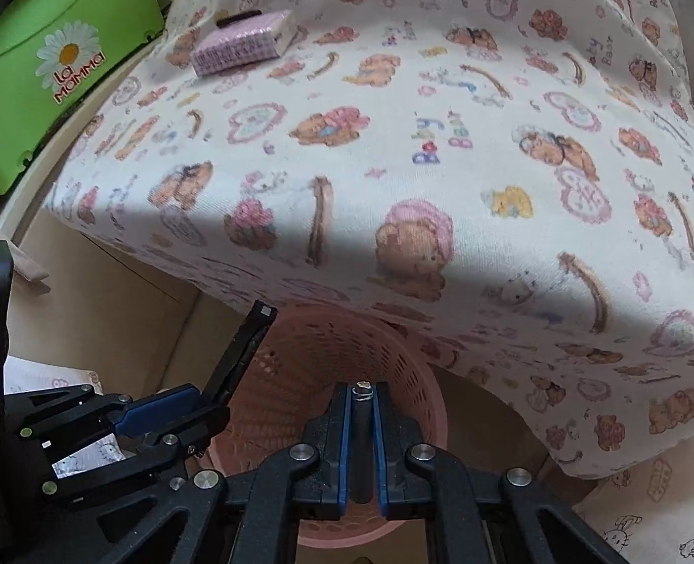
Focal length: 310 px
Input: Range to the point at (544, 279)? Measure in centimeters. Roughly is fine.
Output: 8
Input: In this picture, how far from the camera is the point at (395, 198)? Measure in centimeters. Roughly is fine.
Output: 10
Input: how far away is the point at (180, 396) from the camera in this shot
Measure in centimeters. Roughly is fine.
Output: 15
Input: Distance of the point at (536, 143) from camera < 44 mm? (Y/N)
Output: N
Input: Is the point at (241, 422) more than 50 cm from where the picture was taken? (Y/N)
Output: N
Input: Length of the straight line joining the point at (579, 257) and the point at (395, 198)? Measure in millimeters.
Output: 64
